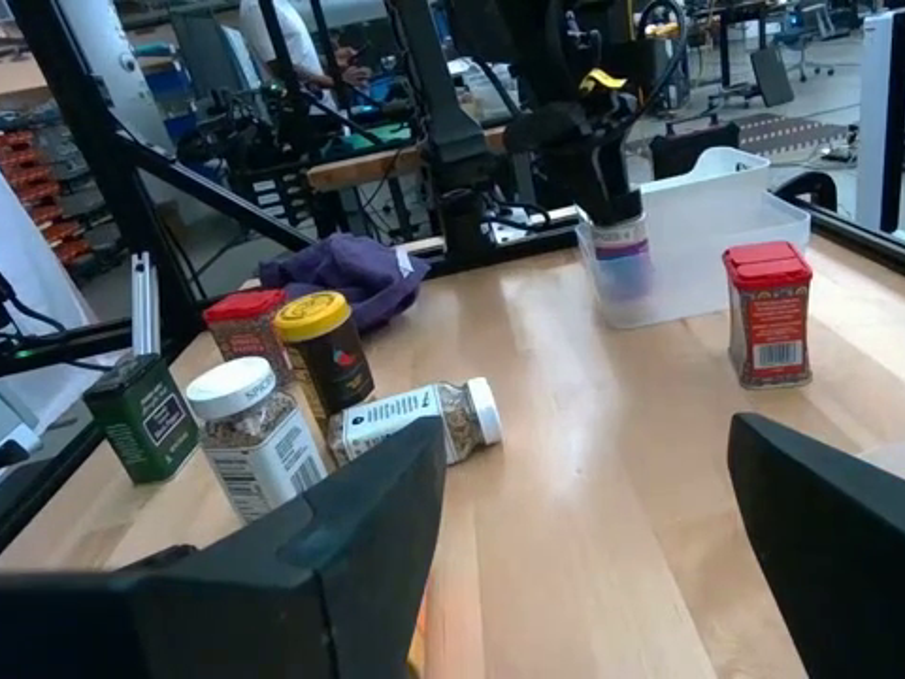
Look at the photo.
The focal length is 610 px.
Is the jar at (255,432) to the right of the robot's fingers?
No.

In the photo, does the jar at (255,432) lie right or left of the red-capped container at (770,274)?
Left.

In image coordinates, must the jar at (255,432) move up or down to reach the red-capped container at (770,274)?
Up.

